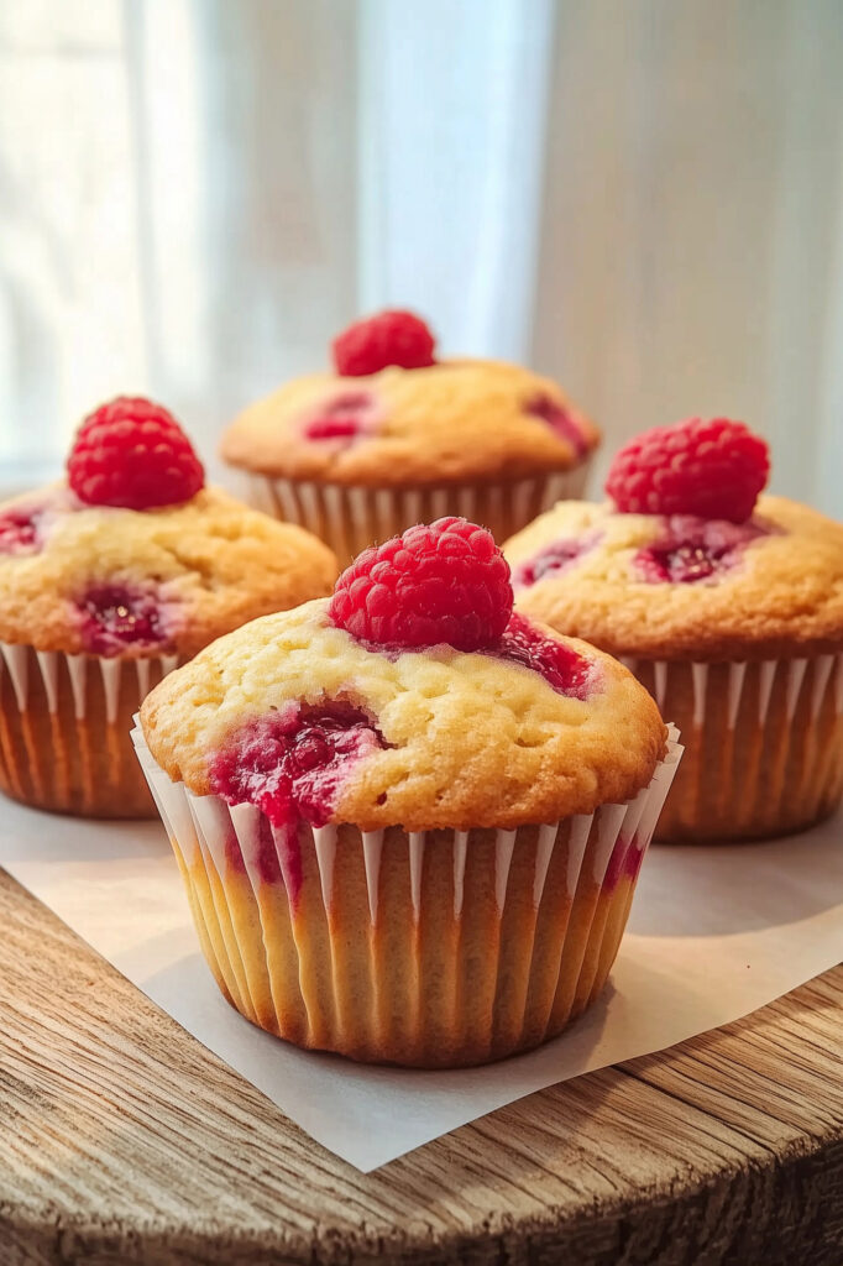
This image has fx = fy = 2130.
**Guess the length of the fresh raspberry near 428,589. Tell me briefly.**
End to end, the fresh raspberry near 428,589 spans about 1 inch.

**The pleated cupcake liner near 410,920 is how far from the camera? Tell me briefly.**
The z-distance from the camera to the pleated cupcake liner near 410,920 is 10 inches.

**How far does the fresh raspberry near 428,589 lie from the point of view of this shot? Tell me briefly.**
Along the camera's viewing axis, the fresh raspberry near 428,589 is 11 inches out.

